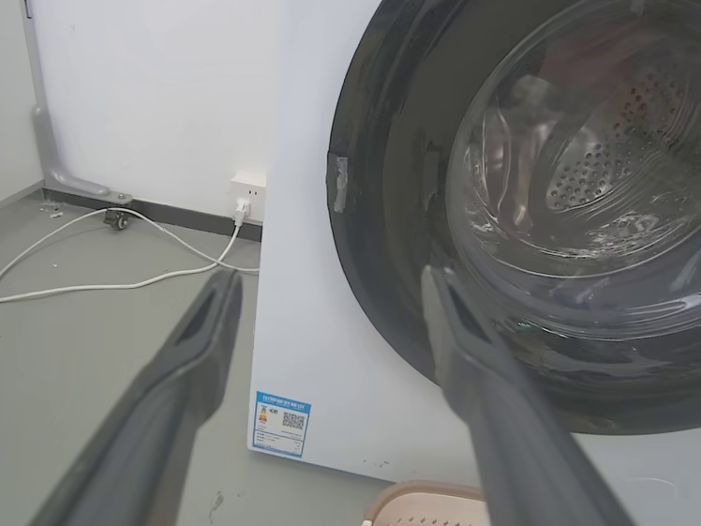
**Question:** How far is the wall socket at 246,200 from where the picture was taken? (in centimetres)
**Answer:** 112.3 centimetres

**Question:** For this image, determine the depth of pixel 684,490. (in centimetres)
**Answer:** 55.9 centimetres

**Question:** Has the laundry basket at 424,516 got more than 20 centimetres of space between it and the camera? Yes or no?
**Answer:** Yes

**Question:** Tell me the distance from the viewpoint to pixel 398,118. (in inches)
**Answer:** 13.9 inches

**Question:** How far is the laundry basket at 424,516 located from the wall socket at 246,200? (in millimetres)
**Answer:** 826 millimetres

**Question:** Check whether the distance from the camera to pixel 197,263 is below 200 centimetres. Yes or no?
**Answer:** Yes

